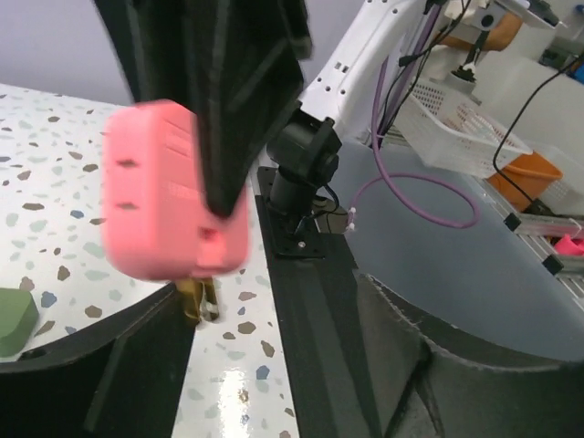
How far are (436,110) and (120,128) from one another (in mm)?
1094

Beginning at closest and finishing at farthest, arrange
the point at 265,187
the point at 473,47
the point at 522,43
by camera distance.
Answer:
1. the point at 265,187
2. the point at 473,47
3. the point at 522,43

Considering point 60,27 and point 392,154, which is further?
point 392,154

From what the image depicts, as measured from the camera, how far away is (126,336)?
8.3 cm

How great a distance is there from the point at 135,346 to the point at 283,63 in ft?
0.407

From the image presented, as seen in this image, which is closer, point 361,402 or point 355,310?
point 361,402

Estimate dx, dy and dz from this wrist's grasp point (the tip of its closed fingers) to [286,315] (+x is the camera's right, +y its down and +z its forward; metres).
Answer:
(-0.005, 0.077, 0.240)

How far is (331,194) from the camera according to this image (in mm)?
562

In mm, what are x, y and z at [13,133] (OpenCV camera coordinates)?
(-393, -122, 486)

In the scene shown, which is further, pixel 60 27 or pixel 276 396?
pixel 60 27

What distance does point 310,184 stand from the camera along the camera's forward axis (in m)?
0.461

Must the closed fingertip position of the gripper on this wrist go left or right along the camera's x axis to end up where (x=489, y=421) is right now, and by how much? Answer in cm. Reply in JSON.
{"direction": "right", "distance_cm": 3.6}

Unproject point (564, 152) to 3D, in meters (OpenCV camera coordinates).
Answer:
(1.006, -0.261, 1.328)

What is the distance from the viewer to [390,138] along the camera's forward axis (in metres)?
0.837

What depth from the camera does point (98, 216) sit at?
419 millimetres

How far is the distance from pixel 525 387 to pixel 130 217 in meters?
0.097

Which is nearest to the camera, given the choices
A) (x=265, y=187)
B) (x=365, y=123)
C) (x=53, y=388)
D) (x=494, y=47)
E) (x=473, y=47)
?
(x=53, y=388)

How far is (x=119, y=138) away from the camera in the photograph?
104 mm

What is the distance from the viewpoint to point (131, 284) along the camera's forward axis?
36.4 cm

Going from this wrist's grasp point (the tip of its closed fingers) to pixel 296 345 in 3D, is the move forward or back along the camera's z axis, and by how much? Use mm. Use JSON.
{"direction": "forward", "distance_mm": 215}

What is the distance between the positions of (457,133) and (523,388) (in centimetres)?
75.9

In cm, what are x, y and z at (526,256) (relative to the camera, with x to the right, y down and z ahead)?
(41.5, 6.4, 64.1)

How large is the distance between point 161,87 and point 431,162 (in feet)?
2.466

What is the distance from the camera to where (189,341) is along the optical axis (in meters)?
0.125

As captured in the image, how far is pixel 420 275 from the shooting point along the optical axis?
20.03 inches

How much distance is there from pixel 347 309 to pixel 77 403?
37.5 centimetres

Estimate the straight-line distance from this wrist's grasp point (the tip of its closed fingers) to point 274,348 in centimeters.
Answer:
23.4
